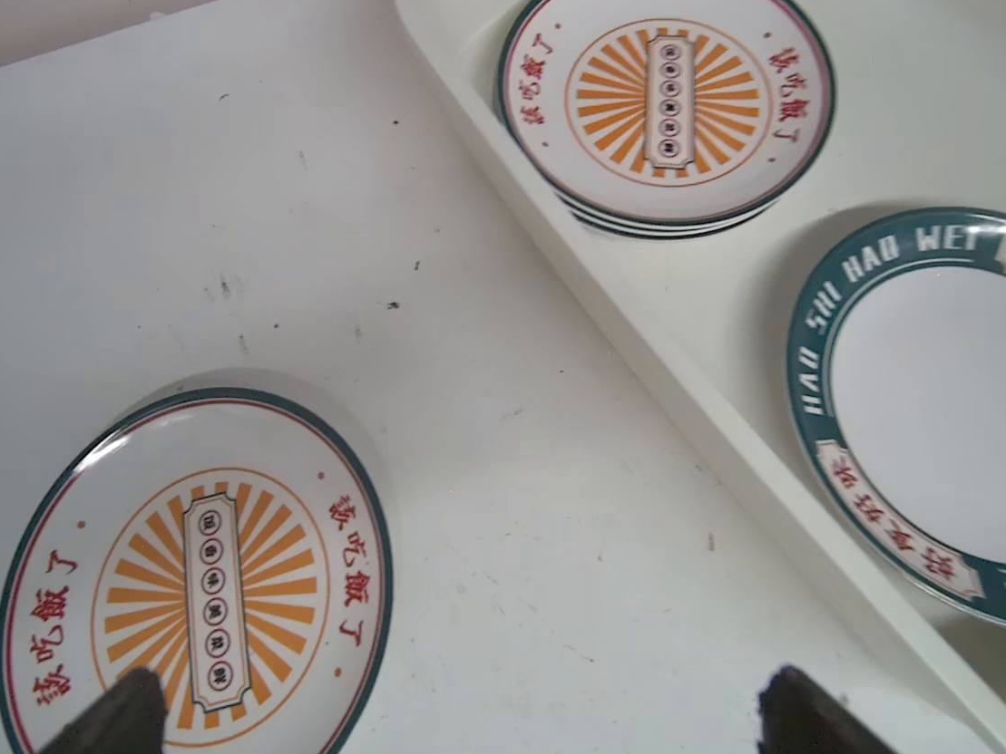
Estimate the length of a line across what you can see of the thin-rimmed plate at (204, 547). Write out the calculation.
Real size ≈ 18.0 cm
Opposite edges: (45, 498), (354, 721)
Apparent size = √((354 − 45)² + (721 − 498)²) = 381 px
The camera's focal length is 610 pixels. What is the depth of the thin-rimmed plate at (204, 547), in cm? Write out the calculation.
Distance from the camera = focal length × real size / apparent size = 610 × 18.0 / 381 = 28.8 cm
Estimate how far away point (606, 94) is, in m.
0.350
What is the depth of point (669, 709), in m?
0.260
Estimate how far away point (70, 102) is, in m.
0.408
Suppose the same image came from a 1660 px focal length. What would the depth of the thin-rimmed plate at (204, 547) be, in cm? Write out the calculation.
Distance from the camera = focal length × real size / apparent size = 1660 × 18.0 / 381 = 78.4 cm
